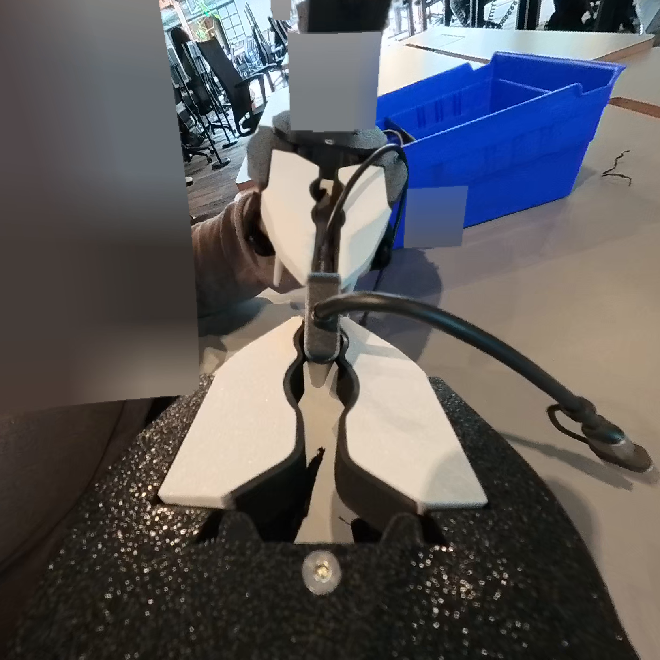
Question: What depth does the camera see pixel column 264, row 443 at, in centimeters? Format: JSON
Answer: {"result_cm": 7.3}

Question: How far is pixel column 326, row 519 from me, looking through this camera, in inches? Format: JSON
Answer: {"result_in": 7.3}

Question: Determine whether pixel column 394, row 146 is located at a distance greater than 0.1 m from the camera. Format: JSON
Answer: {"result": true}

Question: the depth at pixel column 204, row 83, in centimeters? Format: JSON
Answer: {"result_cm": 421.4}

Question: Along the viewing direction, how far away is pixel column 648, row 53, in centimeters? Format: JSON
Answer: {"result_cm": 56.7}

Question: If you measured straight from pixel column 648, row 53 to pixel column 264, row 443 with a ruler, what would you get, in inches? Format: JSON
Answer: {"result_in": 33.9}

